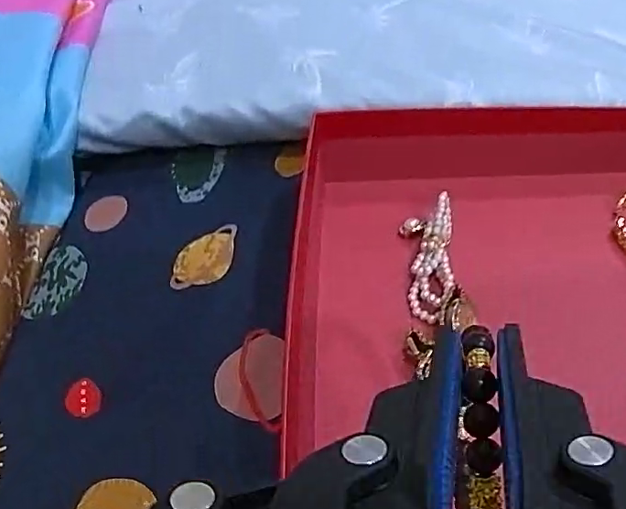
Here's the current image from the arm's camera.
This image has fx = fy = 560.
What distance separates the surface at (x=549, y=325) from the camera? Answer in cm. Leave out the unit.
24.2

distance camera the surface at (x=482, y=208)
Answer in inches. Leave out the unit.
11.5

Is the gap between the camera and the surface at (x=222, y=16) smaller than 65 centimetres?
yep

